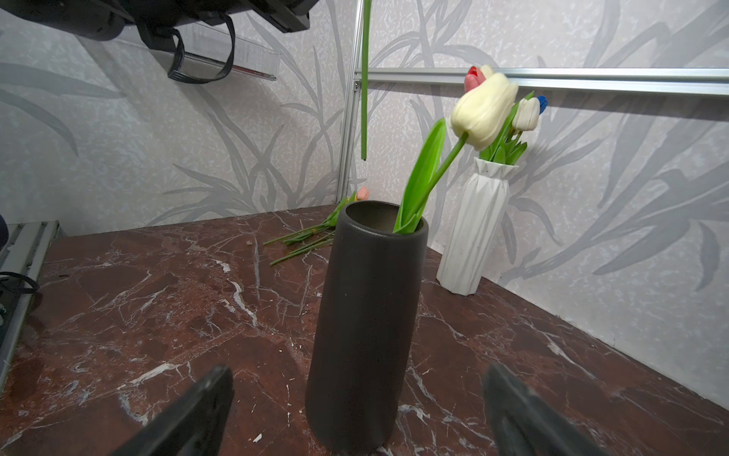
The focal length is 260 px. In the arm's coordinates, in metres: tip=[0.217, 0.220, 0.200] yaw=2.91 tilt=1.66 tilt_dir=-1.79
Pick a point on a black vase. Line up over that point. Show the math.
Black vase: pixel (368, 309)
Where the gripper would land: below the image
Gap right in the image ≈ 0.016 m
Gap up in the image ≈ 0.087 m
Image right, in the arm's axes = (cos(yaw), sin(yaw)) = (cos(2.91), sin(2.91)) = (-0.973, 0.230)
Image up, in the arm's axes = (-sin(yaw), cos(yaw)) = (-0.230, -0.973)
Move = gap right · image right + gap up · image up = 0.016 · (-0.973, 0.230) + 0.087 · (-0.230, -0.973) = (-0.036, -0.081) m
New position = tip + move = (0.217, 0.220) + (-0.036, -0.081) = (0.181, 0.139) m
Length of the move = √((-0.036)² + (-0.081)²) = 0.089 m
Lined up before moving (within 0.02 m)? 0.089 ≥ 0.02, so no
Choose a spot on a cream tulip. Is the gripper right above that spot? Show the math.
Cream tulip: pixel (482, 108)
Where the gripper would land: below the image
Gap right in the image ≈ 0.066 m
Gap up in the image ≈ 0.103 m
Image right, in the arm's axes = (cos(yaw), sin(yaw)) = (cos(2.91), sin(2.91)) = (-0.973, 0.230)
Image up, in the arm's axes = (-sin(yaw), cos(yaw)) = (-0.230, -0.973)
Move = gap right · image right + gap up · image up = 0.066 · (-0.973, 0.230) + 0.103 · (-0.230, -0.973) = (-0.088, -0.085) m
New position = tip + move = (0.217, 0.220) + (-0.088, -0.085) = (0.129, 0.135) m
Length of the move = √((-0.088)² + (-0.085)²) = 0.122 m
Lined up (within 0.02 m)? 0.122 ≥ 0.02, so no
